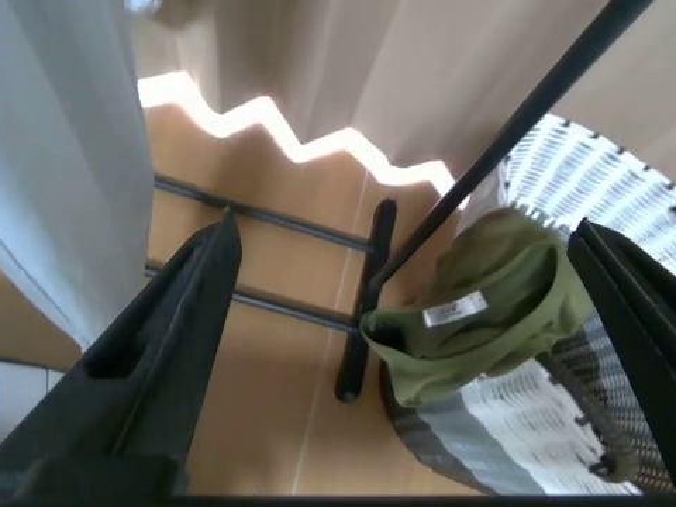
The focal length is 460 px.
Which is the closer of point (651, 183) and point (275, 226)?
point (651, 183)

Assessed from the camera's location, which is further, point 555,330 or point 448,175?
point 448,175

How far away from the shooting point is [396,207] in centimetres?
91.5

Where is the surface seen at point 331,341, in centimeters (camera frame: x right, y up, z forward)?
(-0.9, -15.5, 80.9)

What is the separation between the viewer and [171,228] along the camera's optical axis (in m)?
0.808

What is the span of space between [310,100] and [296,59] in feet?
0.297

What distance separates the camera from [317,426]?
0.757 metres

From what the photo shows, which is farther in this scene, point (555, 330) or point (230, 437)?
point (230, 437)

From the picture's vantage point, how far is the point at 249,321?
2.570 ft

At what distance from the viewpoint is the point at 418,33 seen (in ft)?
2.133

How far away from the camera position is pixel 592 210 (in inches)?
22.58

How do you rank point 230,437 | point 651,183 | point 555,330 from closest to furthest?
point 555,330 < point 651,183 < point 230,437

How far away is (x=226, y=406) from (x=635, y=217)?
0.654 metres

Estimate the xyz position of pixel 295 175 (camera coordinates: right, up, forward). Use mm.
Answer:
(-80, 150, 889)

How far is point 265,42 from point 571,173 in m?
0.505

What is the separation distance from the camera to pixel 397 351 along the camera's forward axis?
455 millimetres

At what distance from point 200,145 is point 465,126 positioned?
0.484m

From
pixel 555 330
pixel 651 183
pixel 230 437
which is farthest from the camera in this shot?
pixel 230 437

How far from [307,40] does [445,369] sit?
55.2cm

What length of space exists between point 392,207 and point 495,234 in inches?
21.06

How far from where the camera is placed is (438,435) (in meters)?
0.625

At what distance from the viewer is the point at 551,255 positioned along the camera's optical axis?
331mm

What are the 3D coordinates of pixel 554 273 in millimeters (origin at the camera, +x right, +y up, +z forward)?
(163, -15, 330)
